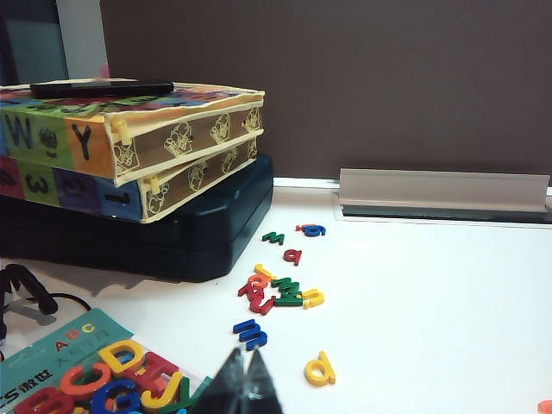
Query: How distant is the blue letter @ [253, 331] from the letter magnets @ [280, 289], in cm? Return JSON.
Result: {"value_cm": 7.4}
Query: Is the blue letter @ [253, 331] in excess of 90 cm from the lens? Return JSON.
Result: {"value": false}
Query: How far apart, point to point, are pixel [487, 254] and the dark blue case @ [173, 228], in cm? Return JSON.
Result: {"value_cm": 40.9}
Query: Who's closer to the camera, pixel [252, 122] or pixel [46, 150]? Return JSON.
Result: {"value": "pixel [46, 150]"}
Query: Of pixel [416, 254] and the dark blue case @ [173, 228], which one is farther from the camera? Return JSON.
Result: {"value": "pixel [416, 254]"}
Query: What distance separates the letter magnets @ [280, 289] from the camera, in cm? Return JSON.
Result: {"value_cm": 43.2}
